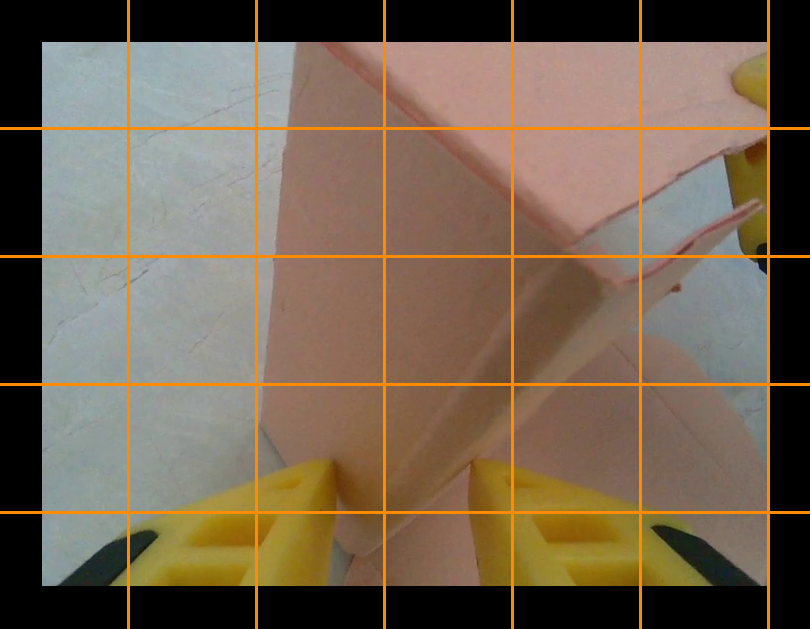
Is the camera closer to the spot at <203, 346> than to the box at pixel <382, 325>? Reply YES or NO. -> NO
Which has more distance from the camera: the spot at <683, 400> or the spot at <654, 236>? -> the spot at <654, 236>
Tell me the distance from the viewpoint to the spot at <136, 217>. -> 14.0 centimetres
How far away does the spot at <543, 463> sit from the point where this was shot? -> 14.8 centimetres
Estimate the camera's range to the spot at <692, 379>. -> 20.1 centimetres
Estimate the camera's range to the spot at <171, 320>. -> 12.7 centimetres
